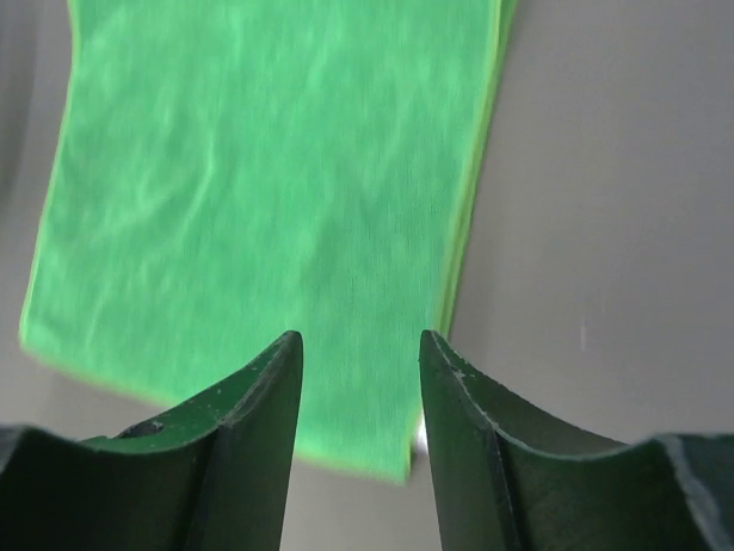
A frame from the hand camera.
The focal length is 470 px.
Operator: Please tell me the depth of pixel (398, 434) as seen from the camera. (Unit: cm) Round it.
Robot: Roughly 25 cm from the viewpoint.
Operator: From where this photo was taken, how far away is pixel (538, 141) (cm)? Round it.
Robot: 23 cm or so.
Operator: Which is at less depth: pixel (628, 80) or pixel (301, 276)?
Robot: Pixel (628, 80) is nearer.
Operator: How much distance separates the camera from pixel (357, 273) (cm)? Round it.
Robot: The depth is 26 cm.
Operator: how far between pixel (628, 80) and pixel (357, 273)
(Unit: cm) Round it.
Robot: Close to 16 cm.
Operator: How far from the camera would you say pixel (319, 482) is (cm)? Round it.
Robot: Close to 26 cm.
